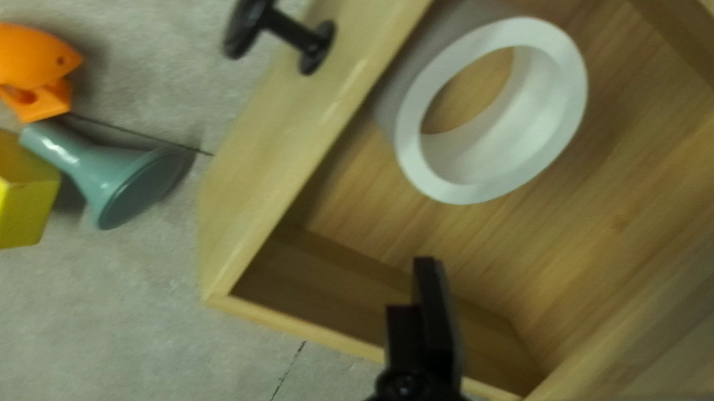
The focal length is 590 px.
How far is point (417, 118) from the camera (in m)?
0.183
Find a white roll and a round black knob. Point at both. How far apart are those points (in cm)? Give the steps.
White roll: pixel (467, 165), depth ~ 21.1 cm
Round black knob: pixel (254, 18), depth ~ 15.0 cm
Difference in the image plane ~ 7.0 cm
Depth difference = 21.1 - 15.0 = 6.1 cm
Total distance = sqrt(difference in the image plane**2 + depth difference**2) = sqrt(7.0**2 + 6.1**2) = 9.3 cm
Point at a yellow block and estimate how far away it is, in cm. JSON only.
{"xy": [4, 183], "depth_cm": 24.9}
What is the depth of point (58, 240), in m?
0.319
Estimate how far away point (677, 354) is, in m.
0.243
